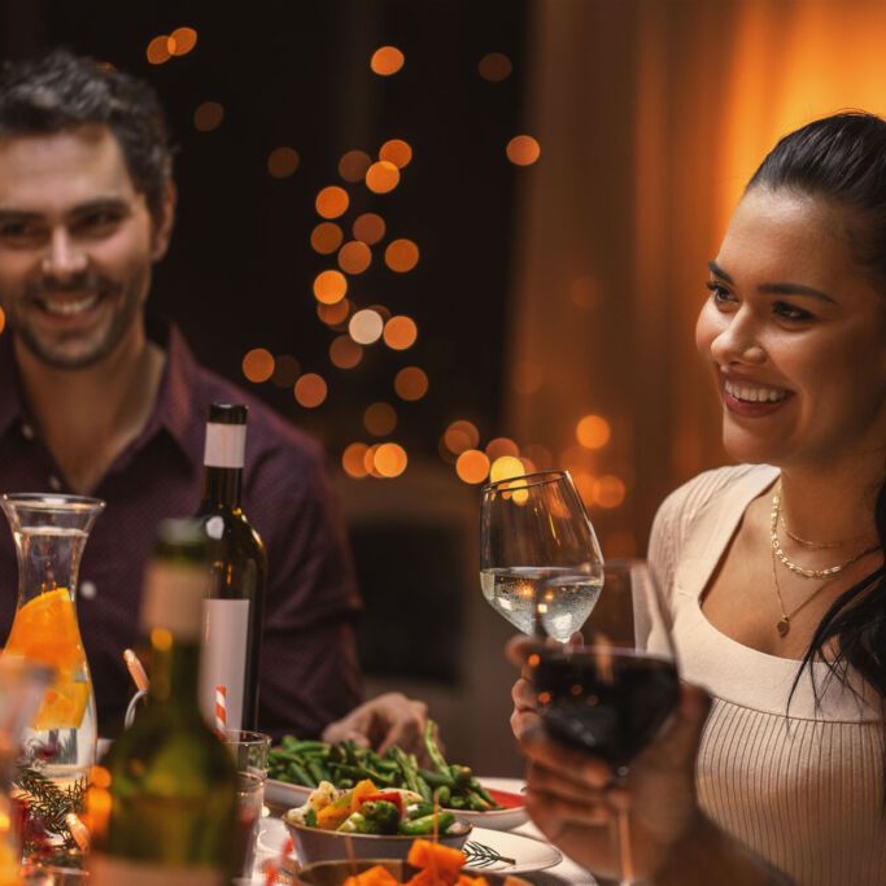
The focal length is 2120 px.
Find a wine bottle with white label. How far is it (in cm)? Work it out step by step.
Pixel: (230, 575)
Endpoints: (222, 402), (235, 729)
Size in the image = √((235 − 222)² + (729 − 402)²) = 327 px
True size ≈ 25.9 cm
Depth = focal length × true size ÷ size in the image = 2120 × 25.9 ÷ 327 = 167.9 cm
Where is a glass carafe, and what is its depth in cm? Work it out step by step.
Pixel: (53, 625)
Endpoints: (46, 496), (64, 782)
Size in the image = √((64 − 46)² + (782 − 496)²) = 287 px
True size ≈ 21.9 cm
Depth = focal length × true size ÷ size in the image = 2120 × 21.9 ÷ 287 = 161.8 cm
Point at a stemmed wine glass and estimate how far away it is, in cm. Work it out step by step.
Pixel: (538, 554)
Endpoints: (524, 475), (555, 640)
Size in the image = √((555 − 524)² + (640 − 475)²) = 168 px
True size ≈ 12.6 cm
Depth = focal length × true size ÷ size in the image = 2120 × 12.6 ÷ 168 = 159.0 cm
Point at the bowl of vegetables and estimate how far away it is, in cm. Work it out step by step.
Pixel: (369, 824)
Endpoints: (284, 824), (471, 825)
Size in the image = √((471 − 284)² + (825 − 824)²) = 187 px
True size ≈ 12.8 cm
Depth = focal length × true size ÷ size in the image = 2120 × 12.8 ÷ 187 = 145.1 cm
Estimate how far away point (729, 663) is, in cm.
175.4
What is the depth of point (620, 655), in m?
1.230
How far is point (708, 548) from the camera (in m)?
1.887
